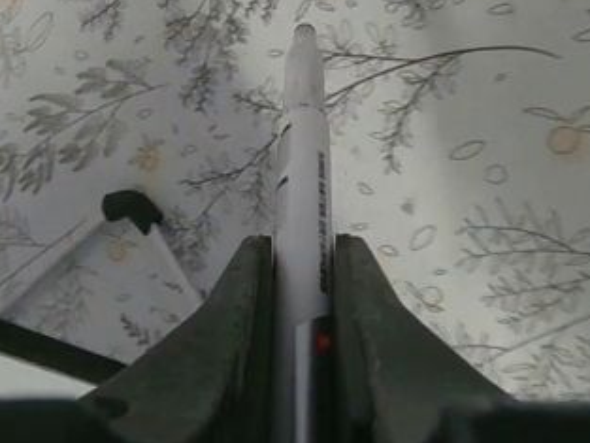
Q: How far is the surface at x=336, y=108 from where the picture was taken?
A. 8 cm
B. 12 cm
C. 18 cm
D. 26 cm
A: D
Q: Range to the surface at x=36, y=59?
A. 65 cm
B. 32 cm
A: B
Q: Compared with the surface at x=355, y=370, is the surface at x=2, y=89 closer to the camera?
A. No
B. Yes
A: A
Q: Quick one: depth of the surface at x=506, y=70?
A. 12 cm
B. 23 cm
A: B
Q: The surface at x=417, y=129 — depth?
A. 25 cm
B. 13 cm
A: A
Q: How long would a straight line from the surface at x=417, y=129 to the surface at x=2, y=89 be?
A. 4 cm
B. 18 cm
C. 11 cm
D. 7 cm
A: B
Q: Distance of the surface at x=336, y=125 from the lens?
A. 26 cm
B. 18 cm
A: A
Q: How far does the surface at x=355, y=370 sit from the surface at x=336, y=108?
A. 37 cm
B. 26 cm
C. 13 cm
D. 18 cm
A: D
